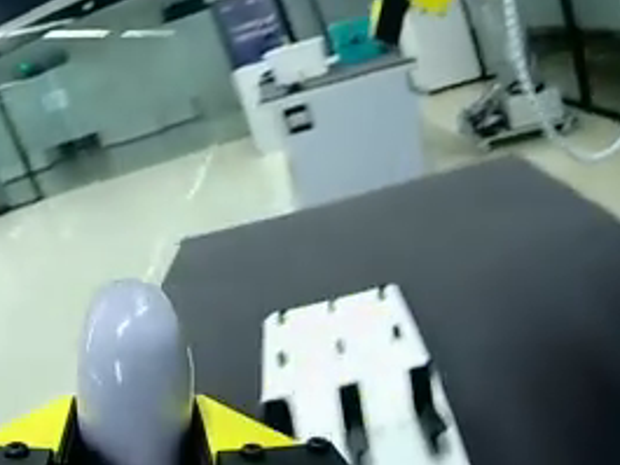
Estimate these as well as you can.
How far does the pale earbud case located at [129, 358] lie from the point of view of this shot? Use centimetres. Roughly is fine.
10cm
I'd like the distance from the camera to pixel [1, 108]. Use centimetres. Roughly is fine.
469cm
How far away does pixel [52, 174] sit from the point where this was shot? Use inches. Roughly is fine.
199in
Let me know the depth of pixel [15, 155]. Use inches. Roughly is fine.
193in
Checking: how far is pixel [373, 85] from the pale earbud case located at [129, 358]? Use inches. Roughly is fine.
106in
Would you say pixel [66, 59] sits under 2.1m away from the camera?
No
